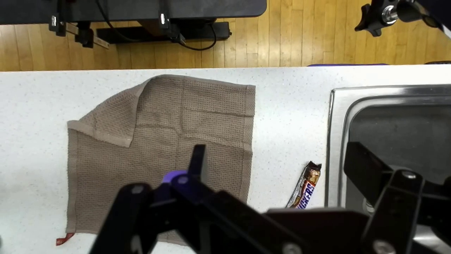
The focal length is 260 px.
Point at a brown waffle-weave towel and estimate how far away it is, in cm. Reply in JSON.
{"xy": [134, 138], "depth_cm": 49.1}
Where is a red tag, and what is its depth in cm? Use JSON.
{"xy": [61, 240], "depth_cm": 50.6}
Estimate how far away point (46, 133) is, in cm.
47.6
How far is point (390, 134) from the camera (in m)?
0.597
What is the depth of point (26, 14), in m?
0.501
